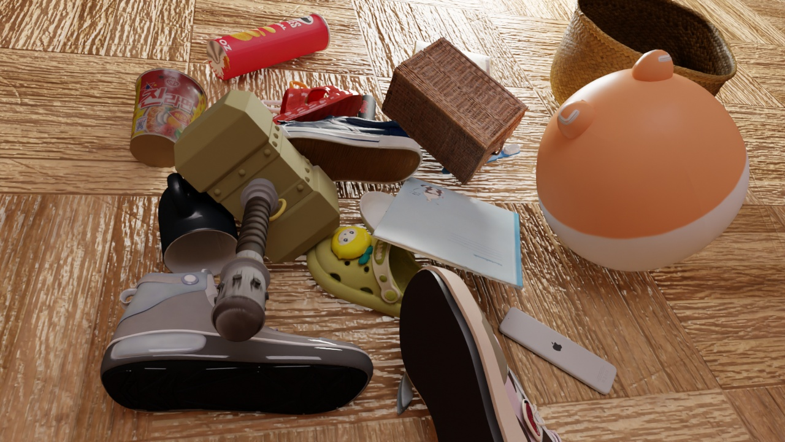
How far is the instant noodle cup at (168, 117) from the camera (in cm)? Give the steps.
Edge pixels: (168, 68), (168, 167)
Physical size across the view ≈ 13.8 cm
Size in pixels = 167 − 68 = 99 px
Focal length ≈ 560 px
Distance = focal length × physical size ÷ size in pixels = 560 × 13.8 ÷ 99 = 78.1 cm
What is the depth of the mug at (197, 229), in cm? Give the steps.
Edge pixels: (177, 173), (177, 272)
Physical size across the view ≈ 11.5 cm
Size in pixels = 272 − 173 = 99 px
Distance = focal length × physical size ÷ size in pixels = 560 × 11.5 ÷ 99 = 65.1 cm
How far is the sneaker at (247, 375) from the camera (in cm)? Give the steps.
Edge pixels: (101, 361), (373, 366)
Physical size across the view ≈ 28.4 cm
Size in pixels = √((373 − 101)² + (366 − 361)²) = 272 px
Distance = focal length × physical size ÷ size in pixels = 560 × 28.4 ÷ 272 = 58.5 cm
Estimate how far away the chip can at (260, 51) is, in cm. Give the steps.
Edge pixels: (209, 62), (328, 25)
Physical size across the view ≈ 22.1 cm
Size in pixels = √((328 − 209)² + (62 − 25)²) = 125 px
Distance = focal length × physical size ÷ size in pixels = 560 × 22.1 ÷ 125 = 99.0 cm
